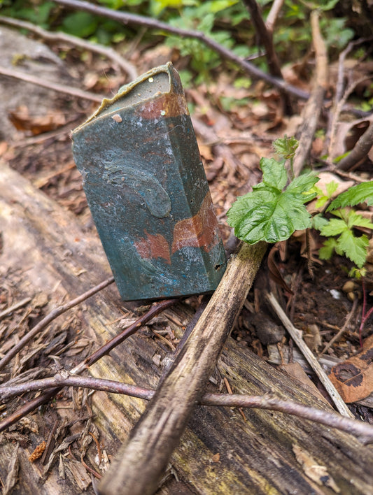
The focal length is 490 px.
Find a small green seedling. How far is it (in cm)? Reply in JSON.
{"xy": [274, 201], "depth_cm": 18.2}
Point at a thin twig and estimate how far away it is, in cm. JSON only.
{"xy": [310, 357], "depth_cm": 18.8}
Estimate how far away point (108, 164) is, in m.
0.17
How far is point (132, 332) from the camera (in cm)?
18.4
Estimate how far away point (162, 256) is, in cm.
18.3
